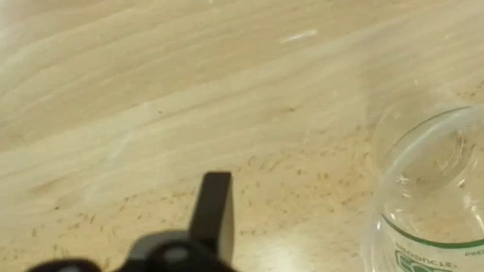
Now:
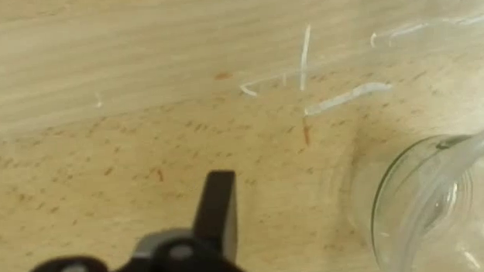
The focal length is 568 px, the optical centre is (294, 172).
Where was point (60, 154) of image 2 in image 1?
[483, 117]
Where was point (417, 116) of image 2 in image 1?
out of view
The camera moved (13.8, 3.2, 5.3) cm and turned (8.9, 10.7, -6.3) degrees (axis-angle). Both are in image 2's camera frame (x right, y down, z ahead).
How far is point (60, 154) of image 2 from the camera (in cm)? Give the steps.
Match in image 1: (483, 117)
Lens distortion: small
Corrected for the turn = (483, 117) rotated by (-8.9, -10.7, 6.3) degrees = (371, 220)
Parallax in x = 371 - 60 = 311 px
Pixels from centre = 371 - 294 = 77 px
Depth = (focal length * move right - pixels from centre * move ahead) / parallax = (568 * 13.8 - 77 * 5.3) / 311 = (7838.4 - 408.1) / 311 = 7430.3 / 311 = 23.9 cm
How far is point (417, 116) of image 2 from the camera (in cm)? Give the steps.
Match in image 1: out of view, so can't triangulate
Estimated depth ~ 26.2 cm
